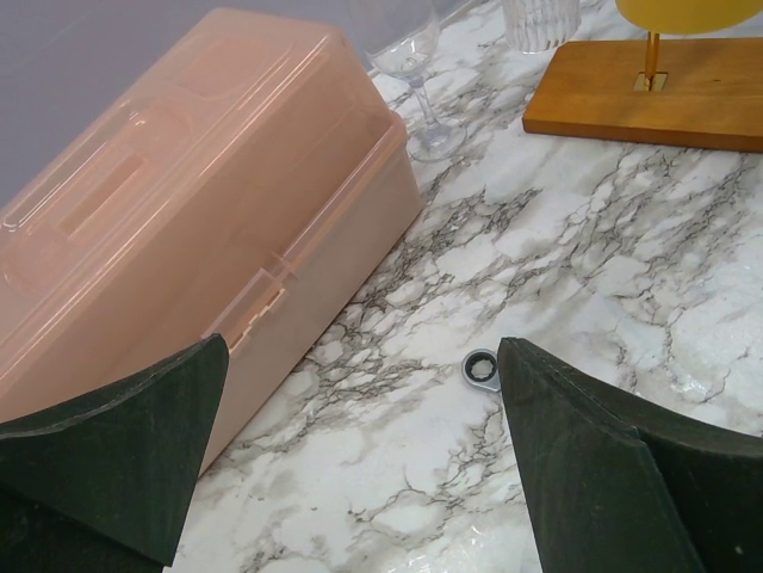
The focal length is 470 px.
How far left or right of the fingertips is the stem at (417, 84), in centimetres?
right 4.1 centimetres
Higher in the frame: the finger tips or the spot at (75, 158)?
the spot at (75, 158)
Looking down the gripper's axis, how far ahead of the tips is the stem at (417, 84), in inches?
15.2 inches
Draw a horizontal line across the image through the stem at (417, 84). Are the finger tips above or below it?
below
